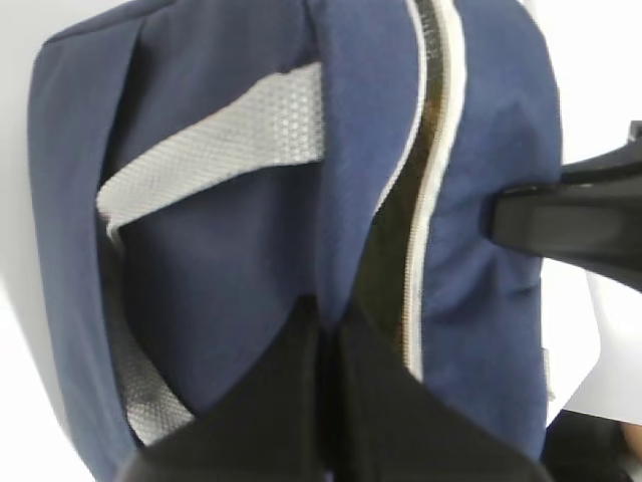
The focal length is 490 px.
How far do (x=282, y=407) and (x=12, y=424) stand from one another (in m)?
0.250

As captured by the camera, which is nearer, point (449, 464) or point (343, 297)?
point (449, 464)

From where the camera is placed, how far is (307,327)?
0.099 meters

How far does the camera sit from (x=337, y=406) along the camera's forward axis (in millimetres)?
96

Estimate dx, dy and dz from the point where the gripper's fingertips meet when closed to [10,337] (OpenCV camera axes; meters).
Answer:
(-0.161, 0.026, 0.134)

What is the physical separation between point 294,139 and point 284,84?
0.037 feet

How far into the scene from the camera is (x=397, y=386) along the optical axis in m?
0.079

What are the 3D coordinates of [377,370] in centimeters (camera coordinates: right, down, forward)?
(1.0, 2.5, 8.4)

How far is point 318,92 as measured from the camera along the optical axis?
0.336ft

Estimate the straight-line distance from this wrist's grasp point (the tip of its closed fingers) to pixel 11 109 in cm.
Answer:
23.1

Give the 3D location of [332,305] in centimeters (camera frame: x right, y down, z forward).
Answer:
(0.3, 1.8, 10.7)

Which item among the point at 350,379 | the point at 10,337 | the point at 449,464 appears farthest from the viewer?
the point at 10,337

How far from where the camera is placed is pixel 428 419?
2.70 inches

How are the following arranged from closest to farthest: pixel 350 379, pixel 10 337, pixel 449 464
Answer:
pixel 449 464 → pixel 350 379 → pixel 10 337

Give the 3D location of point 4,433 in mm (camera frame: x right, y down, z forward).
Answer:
(-161, 106, 252)

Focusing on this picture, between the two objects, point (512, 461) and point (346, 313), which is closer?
point (512, 461)

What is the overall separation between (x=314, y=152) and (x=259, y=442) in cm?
6.2

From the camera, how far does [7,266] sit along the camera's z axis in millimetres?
255

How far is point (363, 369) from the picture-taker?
0.084 metres

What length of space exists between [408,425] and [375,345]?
0.027m

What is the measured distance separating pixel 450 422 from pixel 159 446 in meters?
0.038

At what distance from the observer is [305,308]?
109 mm

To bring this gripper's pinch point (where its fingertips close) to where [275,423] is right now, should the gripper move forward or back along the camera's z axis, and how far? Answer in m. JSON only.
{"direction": "back", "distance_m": 0.055}

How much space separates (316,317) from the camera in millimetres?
105
